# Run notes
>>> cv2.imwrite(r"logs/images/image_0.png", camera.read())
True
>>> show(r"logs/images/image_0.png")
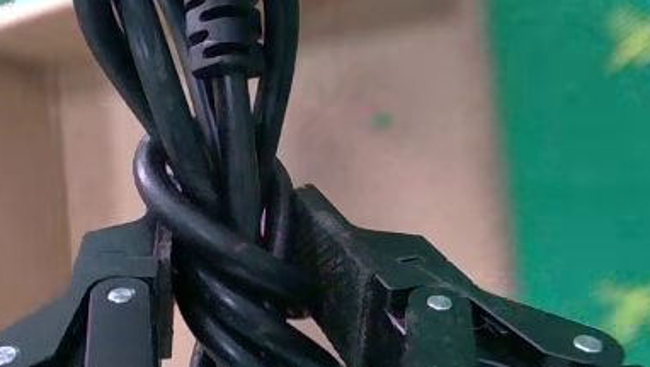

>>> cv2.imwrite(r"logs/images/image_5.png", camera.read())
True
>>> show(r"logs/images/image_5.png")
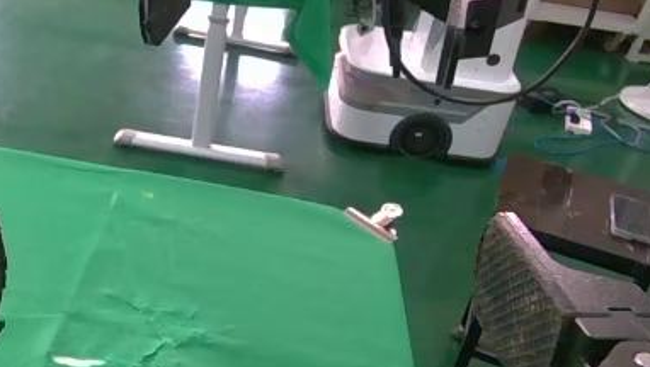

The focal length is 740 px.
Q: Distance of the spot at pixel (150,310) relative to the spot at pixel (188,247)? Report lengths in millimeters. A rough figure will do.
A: Roughly 114 mm
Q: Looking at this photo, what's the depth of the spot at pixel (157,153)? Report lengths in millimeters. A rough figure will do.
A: Roughly 2289 mm
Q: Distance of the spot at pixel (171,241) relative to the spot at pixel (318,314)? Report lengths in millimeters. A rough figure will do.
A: Roughly 184 mm
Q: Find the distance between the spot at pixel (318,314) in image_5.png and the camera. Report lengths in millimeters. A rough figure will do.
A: Roughly 758 mm
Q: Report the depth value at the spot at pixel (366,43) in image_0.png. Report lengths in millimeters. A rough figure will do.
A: Roughly 231 mm
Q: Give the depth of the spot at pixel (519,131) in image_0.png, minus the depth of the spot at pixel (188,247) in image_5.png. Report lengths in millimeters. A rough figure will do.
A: -591 mm
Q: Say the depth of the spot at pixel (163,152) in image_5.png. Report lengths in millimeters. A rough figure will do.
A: Roughly 2306 mm
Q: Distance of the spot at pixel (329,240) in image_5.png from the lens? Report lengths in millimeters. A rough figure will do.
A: Roughly 871 mm
